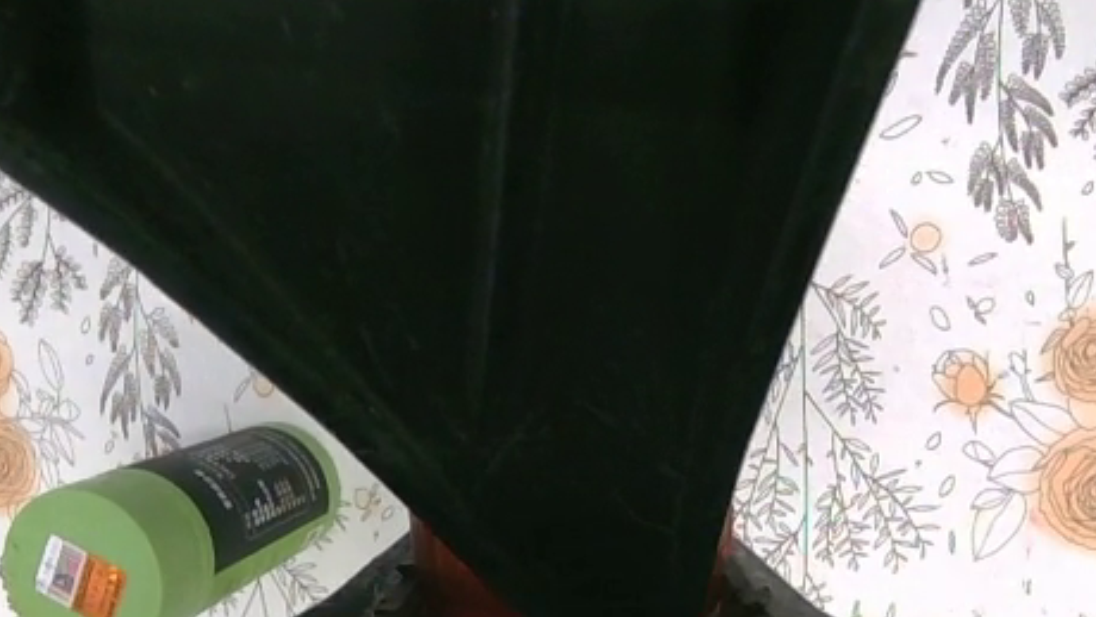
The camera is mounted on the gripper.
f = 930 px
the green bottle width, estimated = 2 in
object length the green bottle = 4 in
